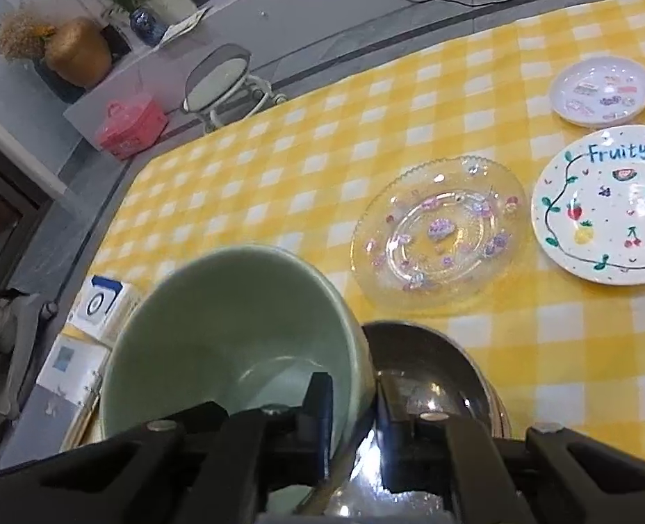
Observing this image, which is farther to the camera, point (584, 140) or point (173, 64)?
point (173, 64)

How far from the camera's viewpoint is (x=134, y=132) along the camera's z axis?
2.034 m

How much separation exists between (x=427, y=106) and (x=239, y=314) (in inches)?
16.14

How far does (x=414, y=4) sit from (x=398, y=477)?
178.3 cm

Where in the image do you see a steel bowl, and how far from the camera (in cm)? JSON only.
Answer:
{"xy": [425, 361], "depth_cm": 23.9}

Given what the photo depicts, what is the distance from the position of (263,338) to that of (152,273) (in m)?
0.479

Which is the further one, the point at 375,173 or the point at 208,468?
the point at 375,173

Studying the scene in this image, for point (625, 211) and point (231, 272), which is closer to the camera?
point (231, 272)

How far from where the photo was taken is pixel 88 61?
2141mm

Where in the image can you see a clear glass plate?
(440,235)

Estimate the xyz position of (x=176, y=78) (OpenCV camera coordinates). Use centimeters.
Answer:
(-62.6, -77.4, 205.5)

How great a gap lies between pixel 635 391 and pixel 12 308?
1923 millimetres

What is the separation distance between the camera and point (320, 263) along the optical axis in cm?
46.0

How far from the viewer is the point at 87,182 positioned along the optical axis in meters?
2.352

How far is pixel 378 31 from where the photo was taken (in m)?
1.604

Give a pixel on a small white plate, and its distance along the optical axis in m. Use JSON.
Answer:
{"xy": [604, 90], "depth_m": 0.391}

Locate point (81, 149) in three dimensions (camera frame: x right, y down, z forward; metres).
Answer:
(-1.312, -0.609, 2.575)

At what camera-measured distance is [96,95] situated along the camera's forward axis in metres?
2.223

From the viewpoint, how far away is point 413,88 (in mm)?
550

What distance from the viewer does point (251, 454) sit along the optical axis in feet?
0.265
